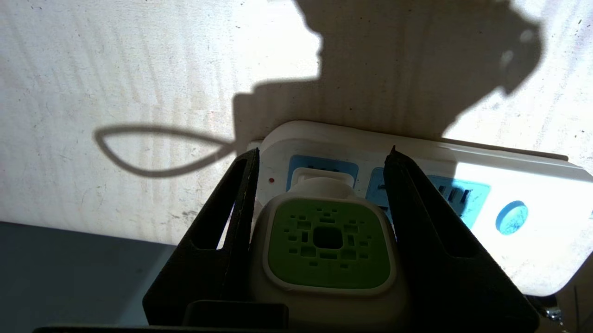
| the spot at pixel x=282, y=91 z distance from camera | 0.162 meters. |
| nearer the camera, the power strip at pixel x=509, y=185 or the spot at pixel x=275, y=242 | The spot at pixel x=275, y=242. |
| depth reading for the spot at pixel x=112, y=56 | 0.164 meters. |
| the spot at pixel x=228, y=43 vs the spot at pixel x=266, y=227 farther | The spot at pixel x=228, y=43. |
